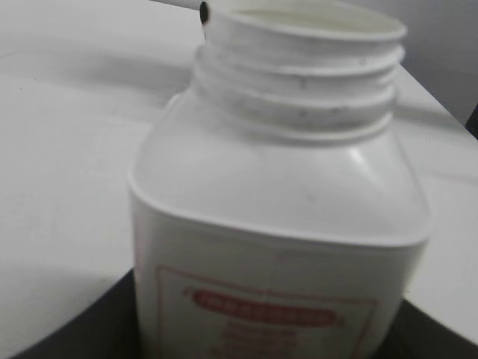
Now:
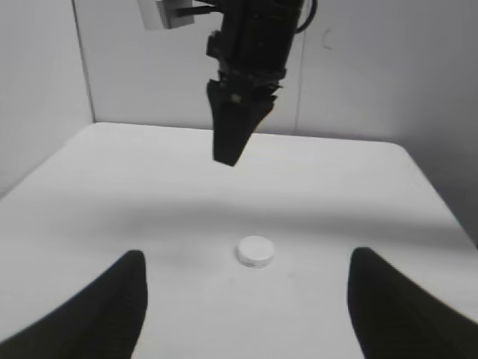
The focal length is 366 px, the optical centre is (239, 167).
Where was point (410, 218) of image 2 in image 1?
[404, 103]
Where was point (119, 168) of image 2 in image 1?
[63, 16]
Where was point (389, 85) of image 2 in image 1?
out of view
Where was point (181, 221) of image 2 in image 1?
[138, 68]
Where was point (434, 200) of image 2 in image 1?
[427, 95]
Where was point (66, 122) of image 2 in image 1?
out of view
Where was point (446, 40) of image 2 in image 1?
out of view
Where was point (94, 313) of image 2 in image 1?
on the gripper
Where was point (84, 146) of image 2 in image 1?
out of view
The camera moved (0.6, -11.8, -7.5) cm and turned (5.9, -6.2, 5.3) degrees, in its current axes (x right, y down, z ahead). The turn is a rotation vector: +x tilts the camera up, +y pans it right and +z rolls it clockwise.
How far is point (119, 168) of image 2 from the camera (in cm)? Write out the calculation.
Same point in image 1: (63, 16)
Lens distortion: small
Without the rotation = (63, 16) rotated by (-5.9, 6.2, -5.3) degrees = (104, 78)
Disparity in y = 78 - 168 = -90 px
Pixels from centre = 78 - 167 = -89 px
Depth = (focal length · move down - pixels from centre · move ahead) / disparity = (366 · (-11.8) - (-89) · (-7.5)) / (-90) = (-4318.8 - 667.5) / (-90) = -4986.3 / (-90) = 55.4 cm
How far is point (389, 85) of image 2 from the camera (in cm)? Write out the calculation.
Same point in image 1: out of view, so can't triangulate
Depth ≈ 65.7 cm
